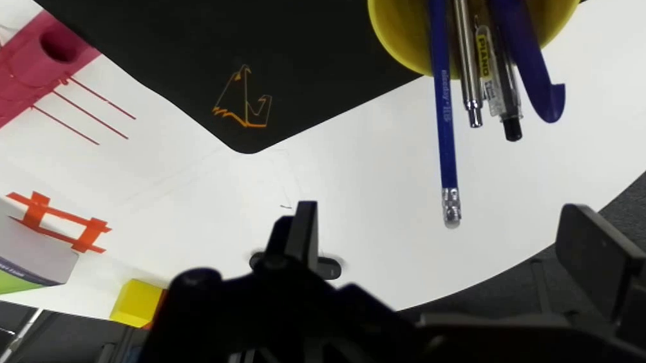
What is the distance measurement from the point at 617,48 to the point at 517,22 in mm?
176

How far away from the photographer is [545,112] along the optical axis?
0.176 metres

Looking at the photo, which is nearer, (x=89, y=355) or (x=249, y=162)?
(x=249, y=162)

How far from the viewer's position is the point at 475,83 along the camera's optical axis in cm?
19.1

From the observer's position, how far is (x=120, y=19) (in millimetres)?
334

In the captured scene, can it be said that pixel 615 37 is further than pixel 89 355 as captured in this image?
No

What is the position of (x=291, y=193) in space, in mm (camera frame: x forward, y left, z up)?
(483, 32, -12)

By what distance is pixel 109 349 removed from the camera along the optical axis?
3.326m

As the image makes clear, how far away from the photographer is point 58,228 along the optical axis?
0.609 metres

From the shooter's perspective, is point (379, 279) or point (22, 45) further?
point (379, 279)

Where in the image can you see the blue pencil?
(446, 142)

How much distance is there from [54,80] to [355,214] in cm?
29.6

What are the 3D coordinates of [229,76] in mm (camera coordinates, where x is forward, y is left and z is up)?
(363, 72, 81)

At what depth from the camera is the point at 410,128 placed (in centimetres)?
38.5

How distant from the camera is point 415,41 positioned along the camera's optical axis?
0.215 metres

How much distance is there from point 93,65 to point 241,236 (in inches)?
10.30

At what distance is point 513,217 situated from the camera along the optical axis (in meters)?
0.468

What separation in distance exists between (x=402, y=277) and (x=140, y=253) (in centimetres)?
34.7
